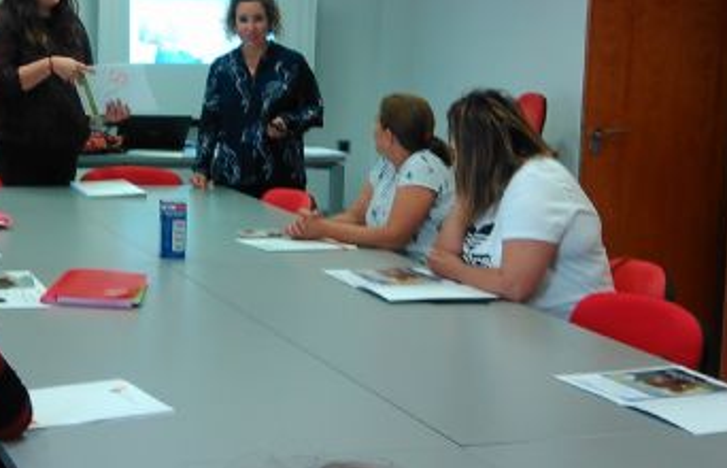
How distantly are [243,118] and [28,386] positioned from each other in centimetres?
303

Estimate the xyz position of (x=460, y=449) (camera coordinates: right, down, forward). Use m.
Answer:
(0.16, 0.35, 2.26)

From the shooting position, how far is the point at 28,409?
87.1 inches

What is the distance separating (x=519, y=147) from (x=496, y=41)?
4434mm

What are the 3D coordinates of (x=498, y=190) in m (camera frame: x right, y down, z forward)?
(0.36, -0.12, 3.74)

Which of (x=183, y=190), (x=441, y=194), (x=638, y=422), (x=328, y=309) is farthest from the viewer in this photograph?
(x=183, y=190)

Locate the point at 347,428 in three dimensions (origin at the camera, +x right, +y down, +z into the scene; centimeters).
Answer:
(-3, 33, 236)

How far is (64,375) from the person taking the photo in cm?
263

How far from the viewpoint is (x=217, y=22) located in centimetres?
858

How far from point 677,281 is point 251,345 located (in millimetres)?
3330

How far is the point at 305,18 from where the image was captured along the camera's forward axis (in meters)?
8.76

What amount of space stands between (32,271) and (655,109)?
3.00 metres

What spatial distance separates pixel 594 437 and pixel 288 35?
21.7 ft

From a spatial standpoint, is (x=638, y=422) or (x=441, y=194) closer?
(x=638, y=422)

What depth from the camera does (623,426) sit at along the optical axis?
2406 mm

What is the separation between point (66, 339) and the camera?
292 centimetres

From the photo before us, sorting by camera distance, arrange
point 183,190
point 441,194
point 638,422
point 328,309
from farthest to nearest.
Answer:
point 183,190, point 441,194, point 328,309, point 638,422

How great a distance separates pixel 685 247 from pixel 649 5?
1.03 m

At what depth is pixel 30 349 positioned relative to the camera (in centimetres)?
282

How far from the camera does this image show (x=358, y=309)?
10.9ft

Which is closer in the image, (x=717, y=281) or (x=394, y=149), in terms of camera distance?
(x=394, y=149)

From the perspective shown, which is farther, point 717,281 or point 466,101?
point 717,281

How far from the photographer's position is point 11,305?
3203mm
